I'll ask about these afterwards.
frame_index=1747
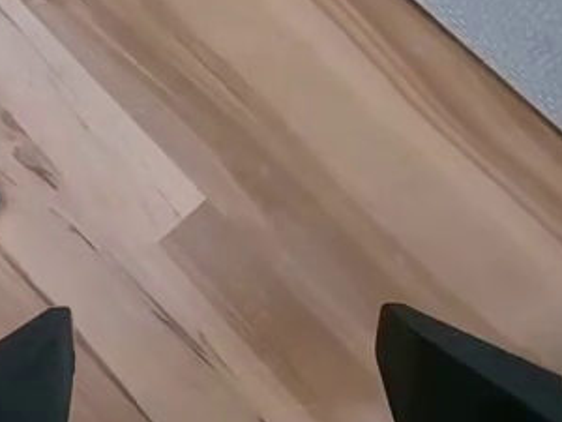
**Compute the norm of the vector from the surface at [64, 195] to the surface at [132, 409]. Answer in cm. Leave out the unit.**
10.9

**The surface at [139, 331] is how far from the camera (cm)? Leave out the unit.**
27.9

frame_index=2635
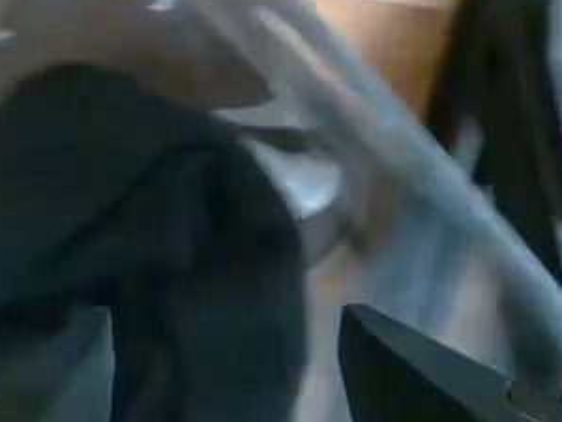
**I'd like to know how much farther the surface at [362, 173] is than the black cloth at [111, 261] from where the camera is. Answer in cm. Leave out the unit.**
6.0

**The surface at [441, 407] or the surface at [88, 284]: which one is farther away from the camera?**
surface at [88, 284]

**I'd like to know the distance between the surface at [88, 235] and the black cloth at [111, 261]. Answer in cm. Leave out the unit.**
0.8

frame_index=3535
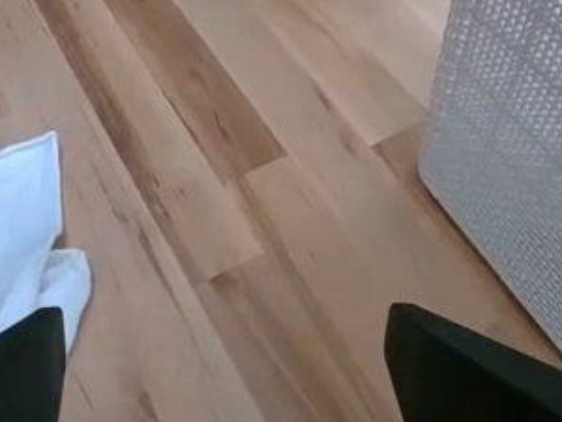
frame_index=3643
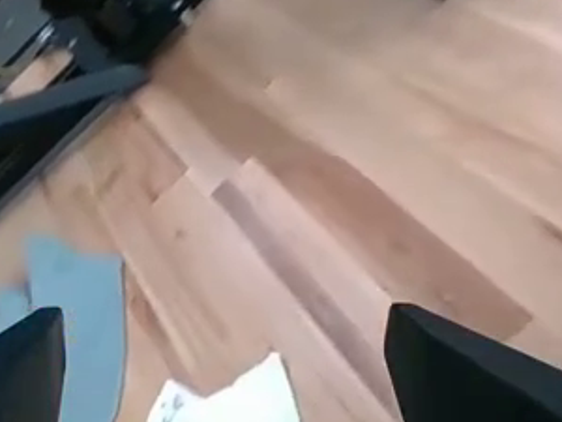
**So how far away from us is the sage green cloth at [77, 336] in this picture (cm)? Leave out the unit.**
46.1

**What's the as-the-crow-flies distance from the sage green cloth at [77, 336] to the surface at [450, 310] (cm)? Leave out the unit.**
27.8

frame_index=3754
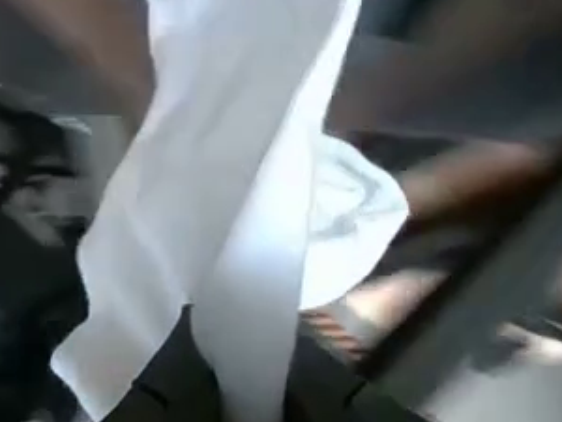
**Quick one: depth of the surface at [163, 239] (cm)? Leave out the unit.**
12.9

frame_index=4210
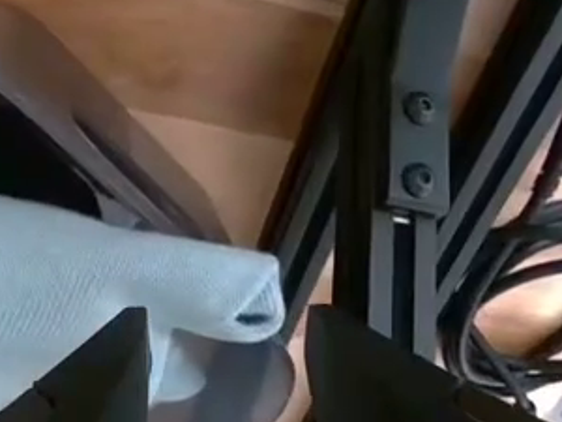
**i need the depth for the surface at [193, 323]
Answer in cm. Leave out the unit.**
13.9

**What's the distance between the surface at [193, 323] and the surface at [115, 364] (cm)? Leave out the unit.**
6.2

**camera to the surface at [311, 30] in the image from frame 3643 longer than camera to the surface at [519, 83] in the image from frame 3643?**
Yes

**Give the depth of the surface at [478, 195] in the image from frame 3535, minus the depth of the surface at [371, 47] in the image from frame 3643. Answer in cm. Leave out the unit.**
-17.2

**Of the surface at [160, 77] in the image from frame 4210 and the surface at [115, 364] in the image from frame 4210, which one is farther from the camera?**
surface at [160, 77] in the image from frame 4210

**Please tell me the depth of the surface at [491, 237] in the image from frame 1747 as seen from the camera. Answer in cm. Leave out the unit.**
29.3

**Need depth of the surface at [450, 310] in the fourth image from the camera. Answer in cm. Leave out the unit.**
35.3

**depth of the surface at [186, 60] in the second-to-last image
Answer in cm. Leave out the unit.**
13.8

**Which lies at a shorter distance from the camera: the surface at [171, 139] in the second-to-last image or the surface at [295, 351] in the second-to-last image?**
surface at [295, 351] in the second-to-last image

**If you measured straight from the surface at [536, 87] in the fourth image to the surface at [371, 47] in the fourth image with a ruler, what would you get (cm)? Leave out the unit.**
12.9

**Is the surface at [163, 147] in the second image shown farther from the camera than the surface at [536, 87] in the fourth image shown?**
No

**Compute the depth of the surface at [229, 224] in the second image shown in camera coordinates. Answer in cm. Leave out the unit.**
14.8

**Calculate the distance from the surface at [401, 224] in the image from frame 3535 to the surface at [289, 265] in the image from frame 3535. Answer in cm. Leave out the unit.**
6.7

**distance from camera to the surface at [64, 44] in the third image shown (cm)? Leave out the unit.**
41.0

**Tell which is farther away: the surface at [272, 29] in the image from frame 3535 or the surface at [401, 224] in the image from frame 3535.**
surface at [272, 29] in the image from frame 3535

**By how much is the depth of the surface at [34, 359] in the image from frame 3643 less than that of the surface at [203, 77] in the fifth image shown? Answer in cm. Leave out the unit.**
5.3

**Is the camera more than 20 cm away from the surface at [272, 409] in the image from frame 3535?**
Yes

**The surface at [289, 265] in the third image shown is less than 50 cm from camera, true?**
Yes

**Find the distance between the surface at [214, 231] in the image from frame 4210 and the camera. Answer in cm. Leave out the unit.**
22.5

